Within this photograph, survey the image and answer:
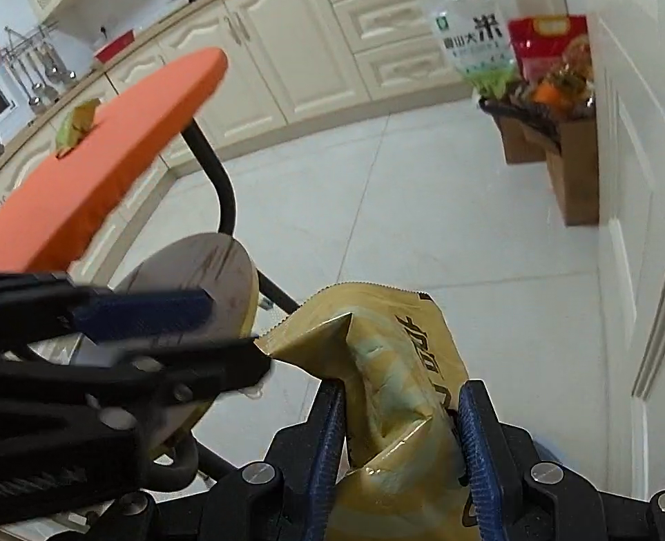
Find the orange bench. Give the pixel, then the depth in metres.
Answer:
(128, 159), 0.237 metres

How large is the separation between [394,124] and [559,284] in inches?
40.42

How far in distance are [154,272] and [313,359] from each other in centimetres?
62.5

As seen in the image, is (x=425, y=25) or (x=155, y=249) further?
(x=155, y=249)

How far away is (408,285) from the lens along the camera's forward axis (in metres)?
1.041

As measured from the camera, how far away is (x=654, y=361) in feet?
1.063

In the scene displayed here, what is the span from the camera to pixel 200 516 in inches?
2.64

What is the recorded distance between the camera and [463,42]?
1.266 m

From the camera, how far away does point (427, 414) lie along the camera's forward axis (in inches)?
3.83

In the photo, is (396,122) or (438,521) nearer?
(438,521)

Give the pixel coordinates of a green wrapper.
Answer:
(77, 121)

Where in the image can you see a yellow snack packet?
(395,394)

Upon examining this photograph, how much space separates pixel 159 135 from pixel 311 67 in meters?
1.557

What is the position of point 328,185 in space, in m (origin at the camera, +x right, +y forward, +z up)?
(-0.019, 1.503, 0.303)

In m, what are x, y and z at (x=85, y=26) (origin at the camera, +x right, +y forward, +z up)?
(-1.670, 2.078, 1.557)

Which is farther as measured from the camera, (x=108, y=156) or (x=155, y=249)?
(x=155, y=249)

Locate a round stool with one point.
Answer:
[194,282]

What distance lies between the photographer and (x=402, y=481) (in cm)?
9.3

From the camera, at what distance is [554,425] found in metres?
0.662

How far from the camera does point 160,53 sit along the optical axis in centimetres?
170.6

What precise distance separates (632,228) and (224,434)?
37.96 inches
